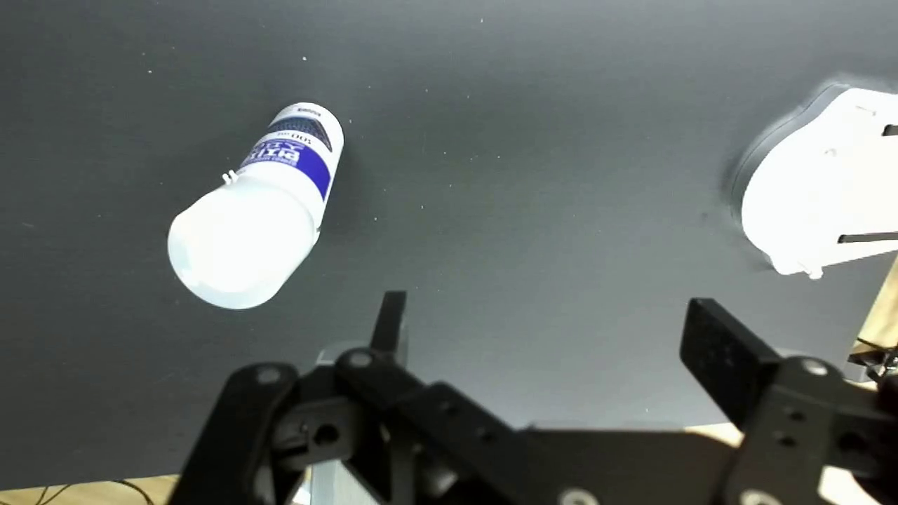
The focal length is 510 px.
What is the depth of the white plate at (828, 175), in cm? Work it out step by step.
Real size: about 19.3 cm
Edge pixels: (812, 96), (812, 279)
Apparent size = 279 - 96 = 183 px
Depth = focal length * real size / apparent size = 510 * 19.3 / 183 = 53.8 cm
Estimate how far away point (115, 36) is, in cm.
39.8
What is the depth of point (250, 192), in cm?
26.3
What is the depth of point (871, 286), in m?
0.608
